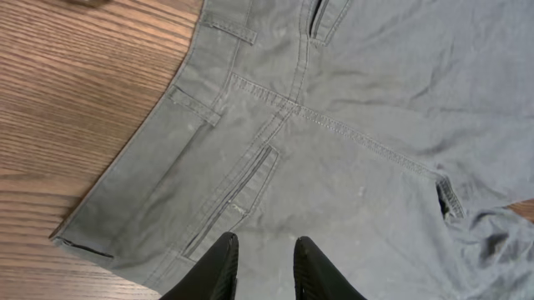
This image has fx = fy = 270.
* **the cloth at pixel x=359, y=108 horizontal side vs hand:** Right.
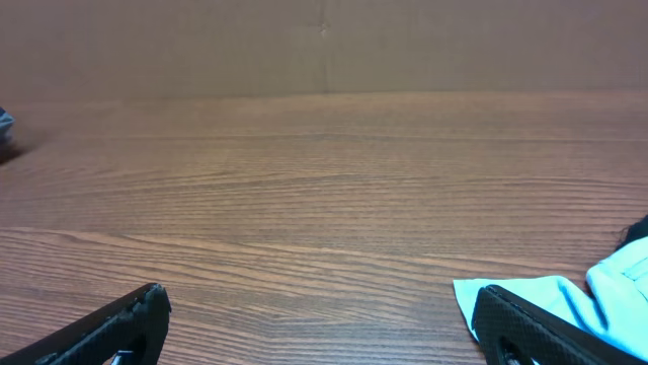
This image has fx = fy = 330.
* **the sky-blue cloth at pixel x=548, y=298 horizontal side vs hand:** Right.
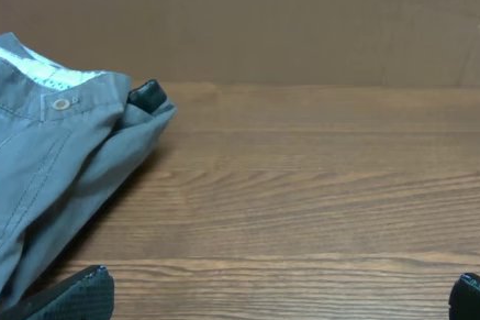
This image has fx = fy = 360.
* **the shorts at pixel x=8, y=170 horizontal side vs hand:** Left.
